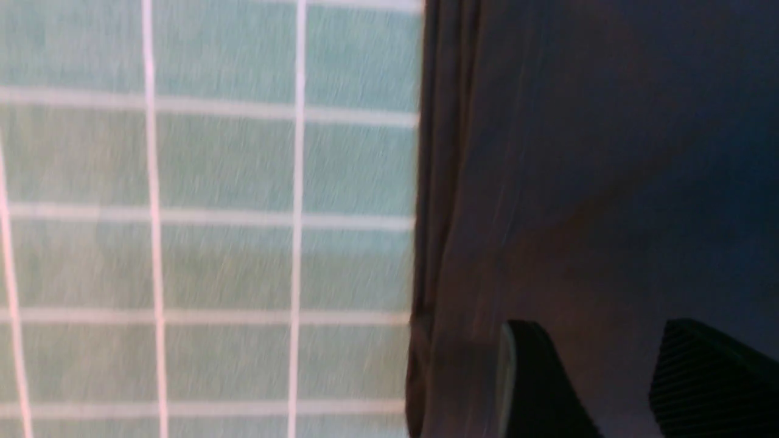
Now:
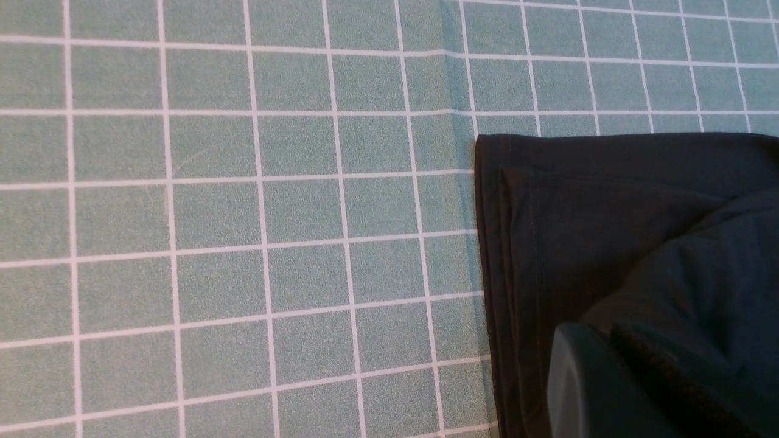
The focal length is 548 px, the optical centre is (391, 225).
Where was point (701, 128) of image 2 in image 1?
out of view
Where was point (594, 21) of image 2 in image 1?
out of view
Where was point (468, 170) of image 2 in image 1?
out of view
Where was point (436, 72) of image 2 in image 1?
out of view
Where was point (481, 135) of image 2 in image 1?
out of view
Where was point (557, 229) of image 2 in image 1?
out of view
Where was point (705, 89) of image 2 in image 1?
out of view
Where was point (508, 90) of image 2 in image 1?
out of view
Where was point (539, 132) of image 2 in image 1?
out of view
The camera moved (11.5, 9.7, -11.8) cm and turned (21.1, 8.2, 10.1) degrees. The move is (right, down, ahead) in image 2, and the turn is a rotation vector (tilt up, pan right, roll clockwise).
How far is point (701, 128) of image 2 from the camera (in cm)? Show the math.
Same point in image 1: out of view, so can't triangulate
Depth ≈ 43.1 cm
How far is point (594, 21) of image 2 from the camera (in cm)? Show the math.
Same point in image 1: out of view, so can't triangulate
Depth ≈ 41.7 cm
